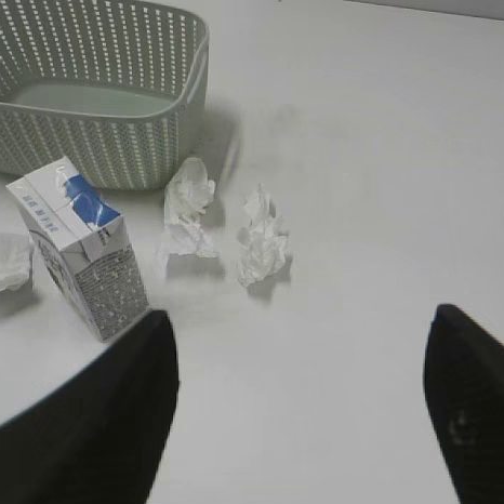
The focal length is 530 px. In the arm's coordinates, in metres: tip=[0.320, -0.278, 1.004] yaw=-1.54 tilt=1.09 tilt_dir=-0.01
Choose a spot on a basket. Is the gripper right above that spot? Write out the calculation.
Basket: pixel (166, 147)
Spot straight below the gripper: below the picture
Error right in the picture ≈ -0.086 m
Error up in the picture ≈ 0.241 m
Picture right, in the arm's axes = (cos(yaw), sin(yaw)) = (cos(-1.54), sin(-1.54)) = (0.031, -1.000)
Picture up, in the arm's axes = (-sin(yaw), cos(yaw)) = (1.000, 0.031)
Move = error right · picture right + error up · picture up = -0.086 · (0.031, -1.000) + 0.241 · (1.000, 0.031) = (0.238, 0.093) m
Goal = tip + move = (0.320, -0.278) + (0.238, 0.093) = (0.558, -0.185) m
Distance to move = √(0.238² + 0.093²) = 0.256 m
Lined up (within 0.02 m)? 0.256 ≥ 0.02, so no
